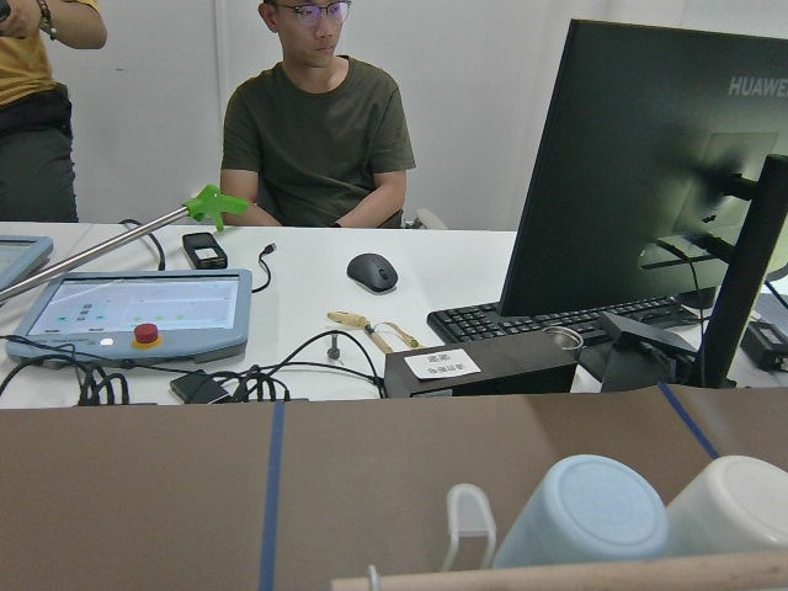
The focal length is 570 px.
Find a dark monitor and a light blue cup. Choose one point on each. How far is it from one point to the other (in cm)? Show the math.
Dark monitor: pixel (660, 111), depth ≈ 57.5 cm
Light blue cup: pixel (592, 511), depth ≈ 25.2 cm
Difference across the image ≈ 33.4 cm
Depth difference = 57.5 − 25.2 = 32.3 cm
Straight-line distance = √(difference across the image² + depth difference²) = √(33.4² + 32.3²) = 46.5 cm
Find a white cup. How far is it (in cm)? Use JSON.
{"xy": [731, 510], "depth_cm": 25.7}
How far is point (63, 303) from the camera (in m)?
0.810
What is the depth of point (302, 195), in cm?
147.0
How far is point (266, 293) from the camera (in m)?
0.932
